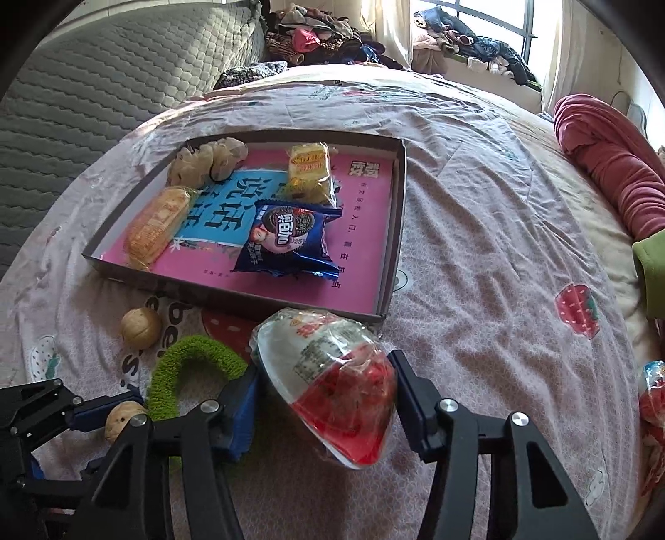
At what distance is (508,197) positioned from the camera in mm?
232

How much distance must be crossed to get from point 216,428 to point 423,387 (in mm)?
75

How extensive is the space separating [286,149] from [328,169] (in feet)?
0.378

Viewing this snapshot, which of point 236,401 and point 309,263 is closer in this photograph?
point 236,401

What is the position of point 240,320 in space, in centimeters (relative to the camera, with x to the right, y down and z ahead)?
(-6.0, 1.9, 16.1)

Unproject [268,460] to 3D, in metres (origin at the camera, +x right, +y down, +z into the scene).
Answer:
(-0.031, 0.085, 0.105)

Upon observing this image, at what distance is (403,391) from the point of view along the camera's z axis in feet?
0.287

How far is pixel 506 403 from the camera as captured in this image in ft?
0.377

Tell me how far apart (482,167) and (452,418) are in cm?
32.8

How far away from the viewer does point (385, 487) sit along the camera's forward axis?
9.5cm

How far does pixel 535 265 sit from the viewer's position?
0.177 meters

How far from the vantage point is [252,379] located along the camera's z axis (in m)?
0.094

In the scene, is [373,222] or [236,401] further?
[373,222]

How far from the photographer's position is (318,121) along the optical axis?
334mm

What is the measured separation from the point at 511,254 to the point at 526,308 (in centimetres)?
5.7

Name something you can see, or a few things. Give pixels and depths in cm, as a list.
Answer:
- wrapped cake (156, 227): 18.4 cm
- yellow packet (310, 170): 21.1 cm
- blue biscuit packet (287, 243): 15.8 cm
- wrapped plastic egg (328, 382): 8.2 cm

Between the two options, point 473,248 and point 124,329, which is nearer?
point 124,329

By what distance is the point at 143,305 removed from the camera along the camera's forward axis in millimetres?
173
